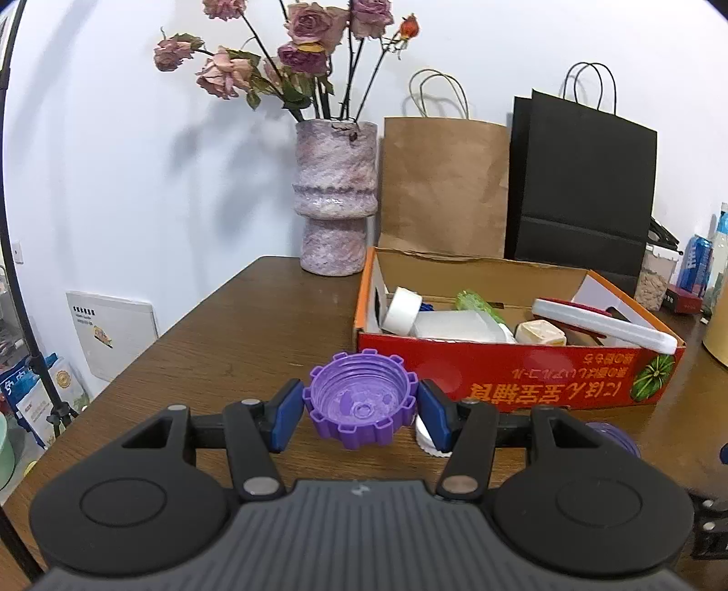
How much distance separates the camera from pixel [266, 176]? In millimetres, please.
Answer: Somewhere near 586 mm.
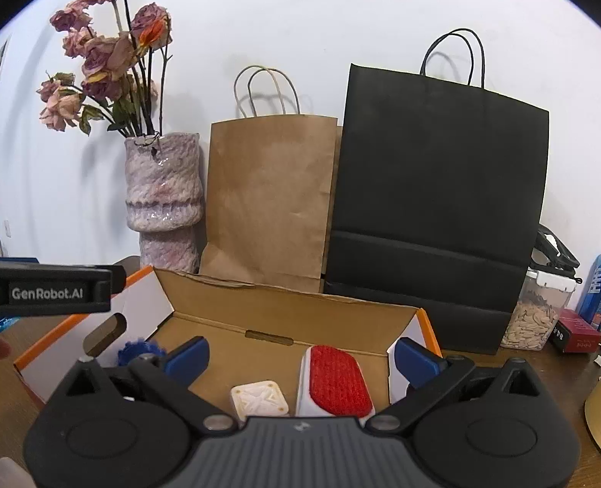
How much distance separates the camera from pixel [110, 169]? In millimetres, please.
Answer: Somewhere near 532 mm.
